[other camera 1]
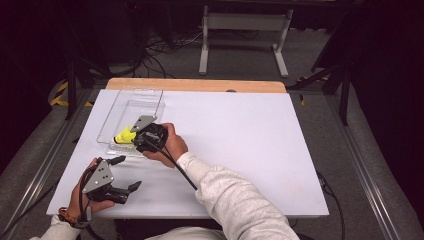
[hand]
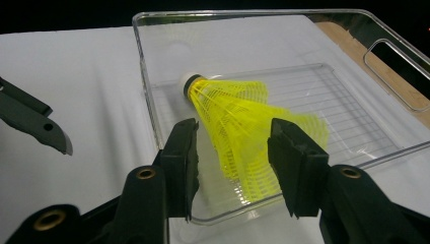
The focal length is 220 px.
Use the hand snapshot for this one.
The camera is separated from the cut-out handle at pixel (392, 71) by 36 centimeters.
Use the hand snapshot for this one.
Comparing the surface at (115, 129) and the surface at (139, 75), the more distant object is the surface at (139, 75).
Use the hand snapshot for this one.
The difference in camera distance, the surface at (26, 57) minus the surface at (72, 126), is 3 centimeters.
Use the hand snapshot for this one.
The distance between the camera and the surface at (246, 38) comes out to 31 centimeters.
